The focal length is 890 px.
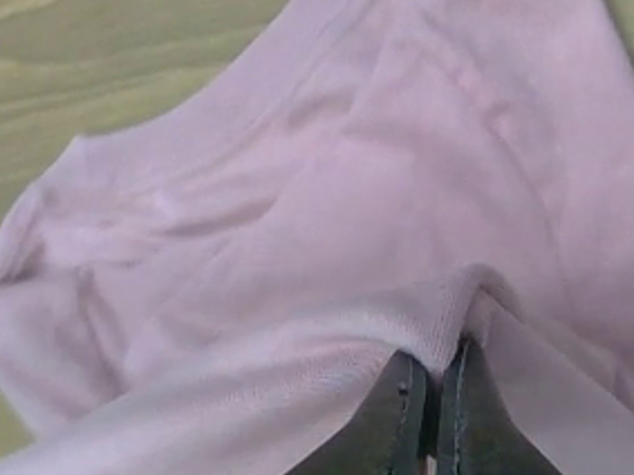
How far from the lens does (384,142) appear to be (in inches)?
12.59

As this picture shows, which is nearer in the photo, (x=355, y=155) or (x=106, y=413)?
(x=106, y=413)

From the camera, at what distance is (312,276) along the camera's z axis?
0.336m

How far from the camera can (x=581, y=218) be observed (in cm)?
28.8

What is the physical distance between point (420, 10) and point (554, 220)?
0.088 meters

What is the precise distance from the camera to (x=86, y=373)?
38.2 centimetres

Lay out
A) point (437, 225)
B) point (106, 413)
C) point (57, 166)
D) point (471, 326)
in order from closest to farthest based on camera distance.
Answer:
point (471, 326) < point (106, 413) < point (437, 225) < point (57, 166)

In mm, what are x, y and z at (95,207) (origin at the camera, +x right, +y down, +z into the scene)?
(-88, -12, 379)

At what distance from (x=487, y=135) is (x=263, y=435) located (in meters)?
0.141

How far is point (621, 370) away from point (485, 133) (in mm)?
93

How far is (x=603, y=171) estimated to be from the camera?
28.3 cm

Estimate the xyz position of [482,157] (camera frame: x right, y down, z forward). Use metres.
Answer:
(0.058, -0.028, 0.303)

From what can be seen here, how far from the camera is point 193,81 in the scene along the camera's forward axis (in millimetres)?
357

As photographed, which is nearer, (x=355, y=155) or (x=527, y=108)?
(x=527, y=108)

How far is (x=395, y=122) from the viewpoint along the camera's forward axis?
31.7 cm

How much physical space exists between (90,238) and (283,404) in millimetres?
196

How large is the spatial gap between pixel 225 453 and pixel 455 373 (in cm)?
11.1

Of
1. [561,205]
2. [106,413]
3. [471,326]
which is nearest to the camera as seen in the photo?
[471,326]

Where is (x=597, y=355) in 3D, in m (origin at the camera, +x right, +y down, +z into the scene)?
(0.091, 0.039, 0.279)

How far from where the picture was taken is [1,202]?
1.331 feet

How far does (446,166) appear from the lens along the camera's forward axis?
30.9 centimetres

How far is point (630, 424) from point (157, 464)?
5.14 inches

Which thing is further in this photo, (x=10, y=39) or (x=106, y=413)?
(x=10, y=39)
